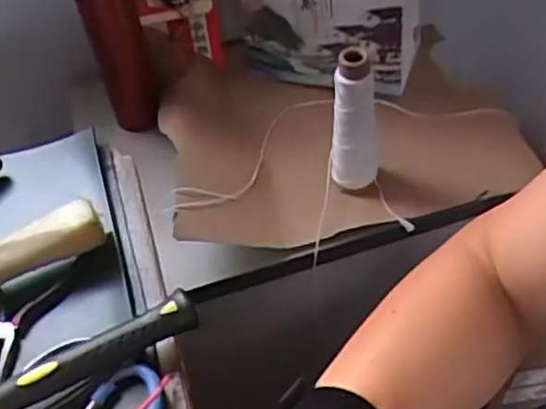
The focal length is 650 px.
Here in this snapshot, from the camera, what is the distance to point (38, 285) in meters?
0.503

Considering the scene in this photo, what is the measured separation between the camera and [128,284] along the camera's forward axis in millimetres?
503

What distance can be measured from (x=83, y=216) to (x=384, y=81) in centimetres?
53.9

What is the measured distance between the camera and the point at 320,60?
0.942 meters

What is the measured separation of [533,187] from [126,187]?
13.55 inches

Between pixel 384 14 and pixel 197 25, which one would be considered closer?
pixel 384 14

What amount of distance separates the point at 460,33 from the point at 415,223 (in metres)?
0.475

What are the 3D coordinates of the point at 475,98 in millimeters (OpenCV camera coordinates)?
(372, -194, 1185)

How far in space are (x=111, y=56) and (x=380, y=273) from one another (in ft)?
1.374

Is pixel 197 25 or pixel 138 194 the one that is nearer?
pixel 138 194

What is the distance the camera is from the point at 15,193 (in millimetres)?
593

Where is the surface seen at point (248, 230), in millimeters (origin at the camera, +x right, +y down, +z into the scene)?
(-41, 44, 1094)

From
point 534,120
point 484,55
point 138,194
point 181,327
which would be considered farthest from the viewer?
point 534,120

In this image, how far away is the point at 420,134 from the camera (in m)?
0.844

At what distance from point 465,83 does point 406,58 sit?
0.980ft

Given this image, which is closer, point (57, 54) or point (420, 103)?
point (57, 54)

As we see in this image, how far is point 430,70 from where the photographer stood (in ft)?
3.278

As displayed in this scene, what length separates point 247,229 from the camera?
1.091 m

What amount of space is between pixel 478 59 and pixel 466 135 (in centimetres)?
36.5

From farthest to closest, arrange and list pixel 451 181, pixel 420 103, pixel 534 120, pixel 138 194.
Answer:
pixel 534 120 > pixel 420 103 > pixel 451 181 > pixel 138 194

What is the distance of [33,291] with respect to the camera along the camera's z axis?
1.650ft

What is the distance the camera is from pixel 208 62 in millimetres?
934

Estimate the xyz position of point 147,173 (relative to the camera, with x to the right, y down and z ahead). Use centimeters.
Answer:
(-19.3, -4.7, 101.0)
